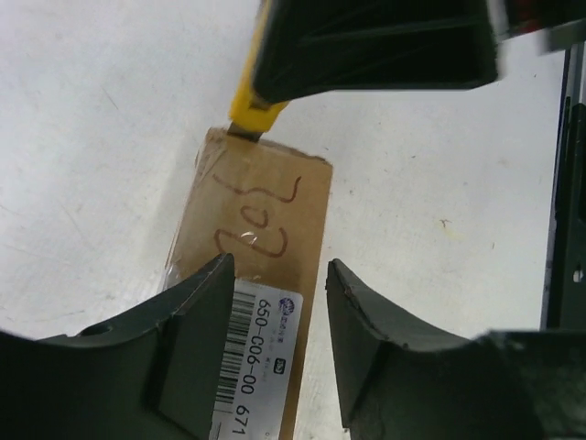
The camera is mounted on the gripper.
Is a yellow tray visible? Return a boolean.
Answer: false
How far away from the viewer does the point at x=267, y=96 sit in centimeters?
Answer: 13.0 cm
Estimate the distance between the camera and the point at x=292, y=48. Give it in centimeters.
Answer: 10.8 cm
